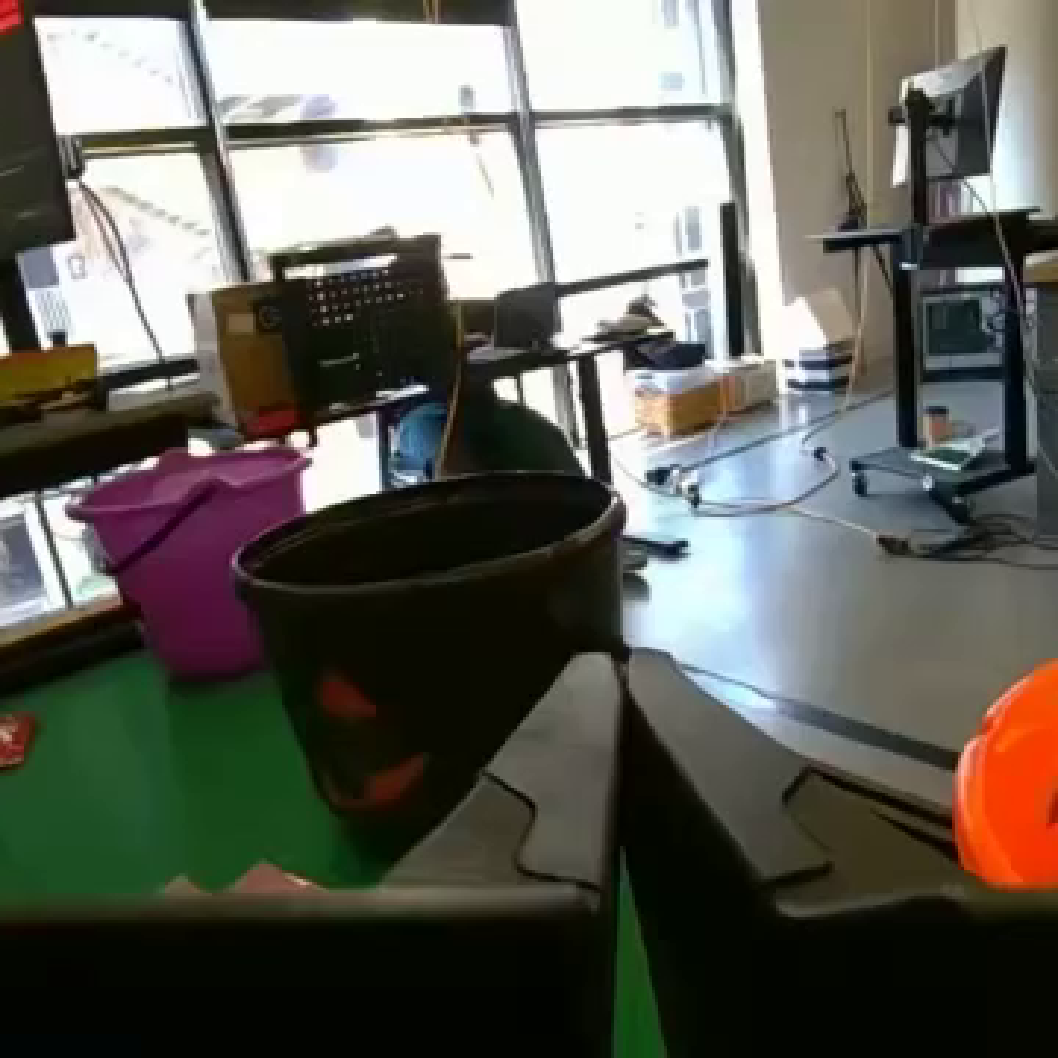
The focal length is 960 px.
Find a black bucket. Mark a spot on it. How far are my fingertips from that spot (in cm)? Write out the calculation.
Where the fingertips would meet: pixel (627, 693), depth: about 10.9 cm
Black bucket: pixel (430, 592), depth: about 35.2 cm
Ahead = object depth - fingertip depth = 35.2 - 10.9 = 24.3 cm
Right of the fingertips: about -4.9 cm
Down from the fingertips: about 0.4 cm
Total distance = sqrt(ahead^2 + right^2 + down^2) = sqrt(24.3^2 + (-4.9)^2 + 0.4^2) = 24.8 cm
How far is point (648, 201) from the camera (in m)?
4.985
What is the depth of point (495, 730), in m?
0.381
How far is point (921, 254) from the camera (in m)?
3.252
